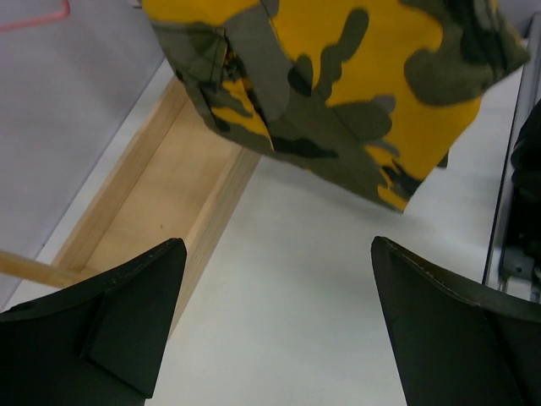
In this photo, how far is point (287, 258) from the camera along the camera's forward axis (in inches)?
17.77

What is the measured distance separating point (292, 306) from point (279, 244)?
3.47 inches

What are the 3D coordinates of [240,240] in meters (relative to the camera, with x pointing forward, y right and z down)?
(0.489, -0.051, 0.055)

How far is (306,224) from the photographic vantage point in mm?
465

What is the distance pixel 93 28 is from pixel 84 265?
46.1 centimetres

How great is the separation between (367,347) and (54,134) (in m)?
0.66

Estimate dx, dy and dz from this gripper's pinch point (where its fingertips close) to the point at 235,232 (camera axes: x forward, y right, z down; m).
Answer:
(0.349, -0.060, 0.024)

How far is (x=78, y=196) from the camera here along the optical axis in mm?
663

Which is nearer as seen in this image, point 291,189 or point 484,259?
point 484,259

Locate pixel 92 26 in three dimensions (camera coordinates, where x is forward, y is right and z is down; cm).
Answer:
(64.6, -36.0, -34.9)

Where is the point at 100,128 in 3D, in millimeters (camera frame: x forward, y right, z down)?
(705, -375, -162)

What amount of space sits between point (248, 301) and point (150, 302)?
0.35 metres

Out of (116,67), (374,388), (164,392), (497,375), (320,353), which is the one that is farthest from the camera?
(116,67)

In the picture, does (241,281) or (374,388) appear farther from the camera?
(241,281)

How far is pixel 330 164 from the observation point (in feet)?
1.06

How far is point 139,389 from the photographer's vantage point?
0.10m

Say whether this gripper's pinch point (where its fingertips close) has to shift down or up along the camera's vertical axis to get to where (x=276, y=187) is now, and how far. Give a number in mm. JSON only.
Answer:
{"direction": "up", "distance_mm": 44}

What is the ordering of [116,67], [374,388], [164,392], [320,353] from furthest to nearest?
[116,67] → [164,392] → [320,353] → [374,388]

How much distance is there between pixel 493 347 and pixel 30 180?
0.75 meters

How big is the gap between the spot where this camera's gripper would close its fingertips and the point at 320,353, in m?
0.29

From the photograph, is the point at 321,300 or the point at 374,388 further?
the point at 321,300

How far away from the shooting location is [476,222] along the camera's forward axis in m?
0.39

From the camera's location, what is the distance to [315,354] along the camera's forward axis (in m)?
0.39

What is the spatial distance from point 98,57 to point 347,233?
0.61 metres

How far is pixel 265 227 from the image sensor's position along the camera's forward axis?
0.48 metres

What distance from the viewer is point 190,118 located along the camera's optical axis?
25.19 inches

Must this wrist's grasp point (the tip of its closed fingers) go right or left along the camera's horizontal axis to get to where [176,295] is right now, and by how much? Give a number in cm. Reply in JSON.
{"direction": "left", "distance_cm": 4.2}
